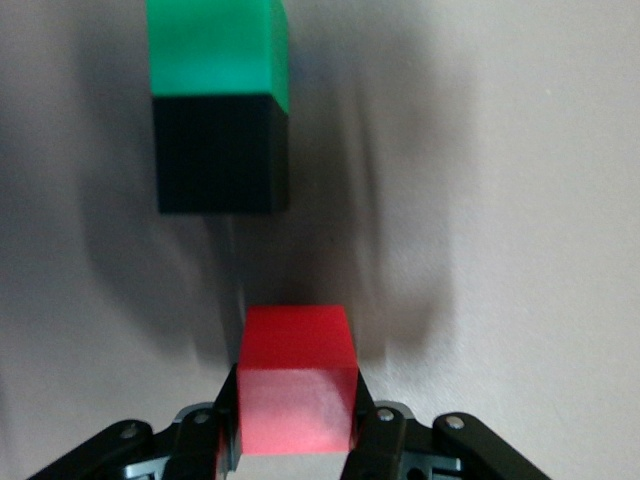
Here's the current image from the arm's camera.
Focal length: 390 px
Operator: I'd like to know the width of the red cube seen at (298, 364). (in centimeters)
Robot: 3.7 cm.
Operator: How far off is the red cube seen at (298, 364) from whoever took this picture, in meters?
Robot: 0.124 m.
